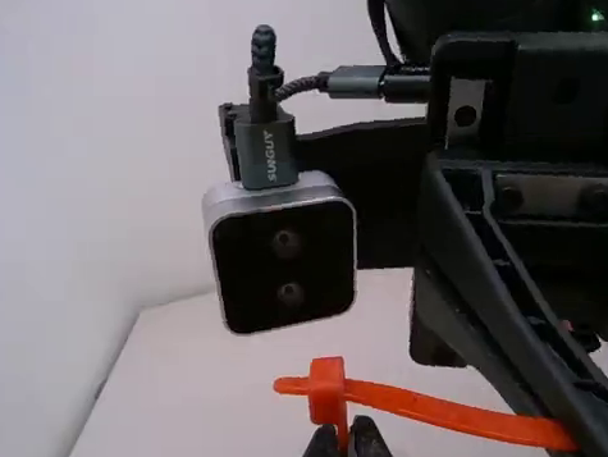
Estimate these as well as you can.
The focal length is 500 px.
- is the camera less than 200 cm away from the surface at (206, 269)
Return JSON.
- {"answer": true}
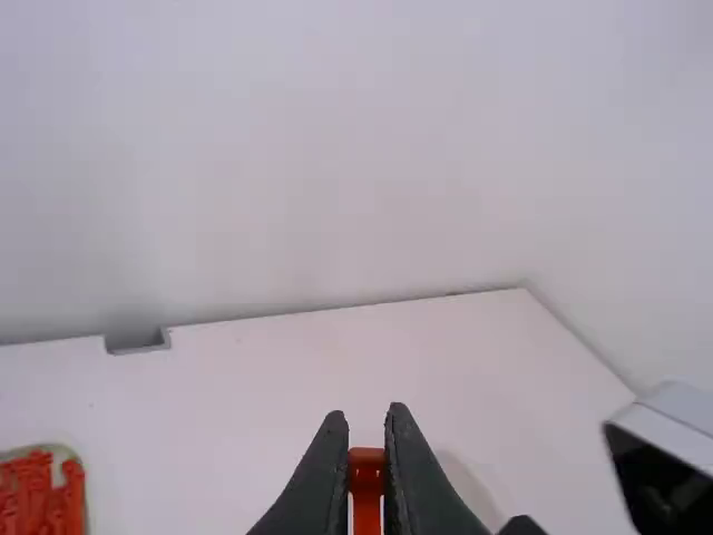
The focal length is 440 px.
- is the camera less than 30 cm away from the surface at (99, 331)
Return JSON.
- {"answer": false}
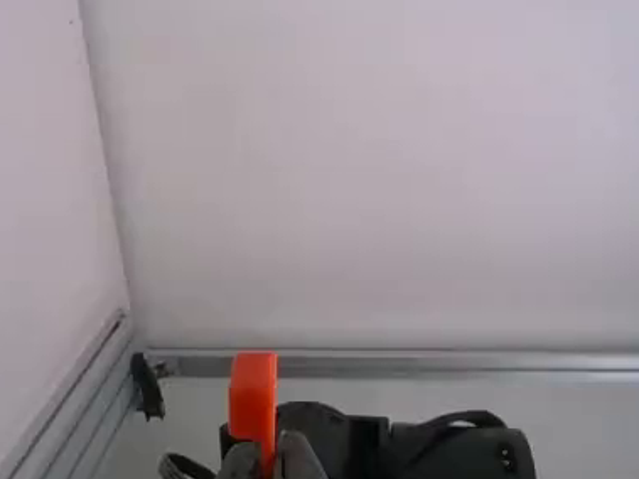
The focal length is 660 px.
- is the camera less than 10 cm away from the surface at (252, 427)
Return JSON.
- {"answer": true}
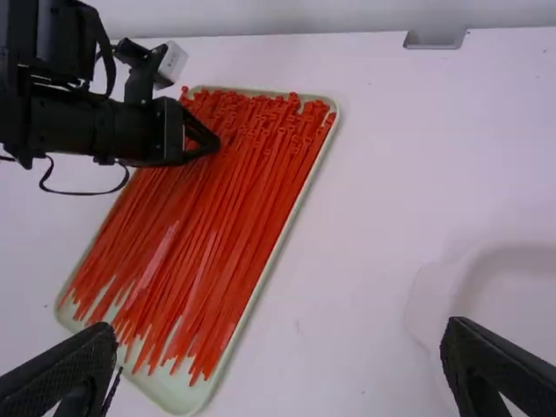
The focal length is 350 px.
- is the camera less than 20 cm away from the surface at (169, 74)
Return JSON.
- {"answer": false}
